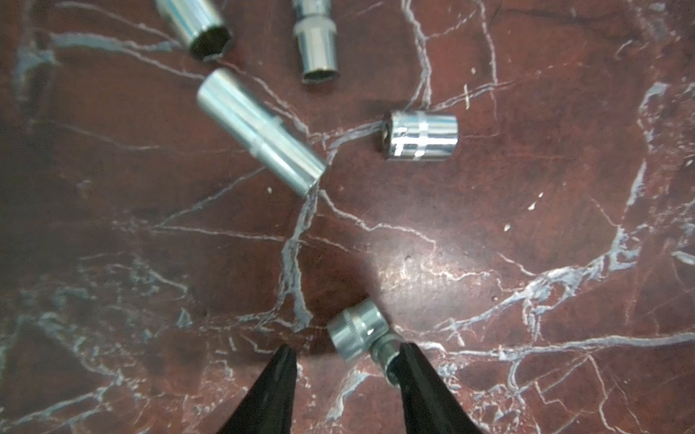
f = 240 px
Q1. If the image is split into two equal columns numbered 0 and 1 from the left, which holds the silver socket near (228, 101), column 1 or column 0?
A1. Column 0

Q2. If the photo is flipped horizontally, on which side of the smaller socket near (360, 324) would the silver socket near (228, 101) appear: right or left?
A2. Right

